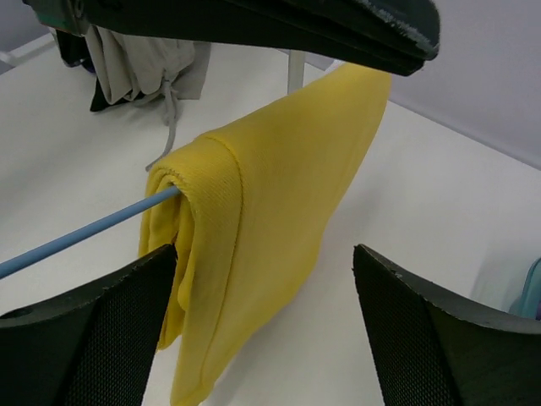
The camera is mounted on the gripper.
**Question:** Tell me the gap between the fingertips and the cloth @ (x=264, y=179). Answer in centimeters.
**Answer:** 3.4 cm from the fingertips.

